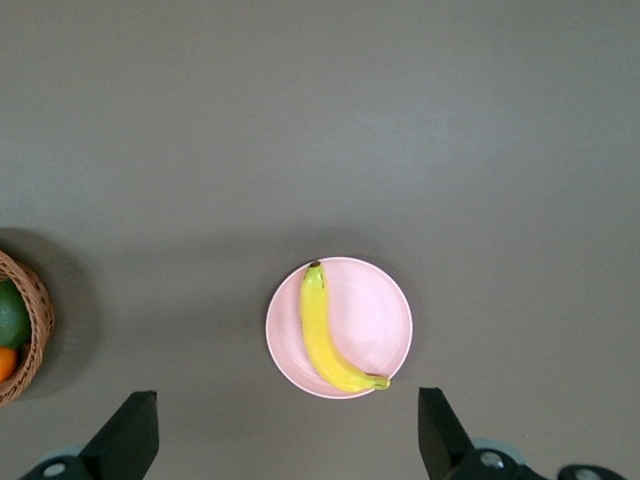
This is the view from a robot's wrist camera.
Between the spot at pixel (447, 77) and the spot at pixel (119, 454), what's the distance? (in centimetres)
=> 58.0 cm
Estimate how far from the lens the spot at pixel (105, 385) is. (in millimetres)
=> About 637 mm.
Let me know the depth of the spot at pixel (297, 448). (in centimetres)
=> Around 64.6 cm.
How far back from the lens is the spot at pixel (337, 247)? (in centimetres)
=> 61.0 cm from the camera.
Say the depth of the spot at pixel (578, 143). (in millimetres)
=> Roughly 589 mm.
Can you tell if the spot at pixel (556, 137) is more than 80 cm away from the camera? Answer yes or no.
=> No.
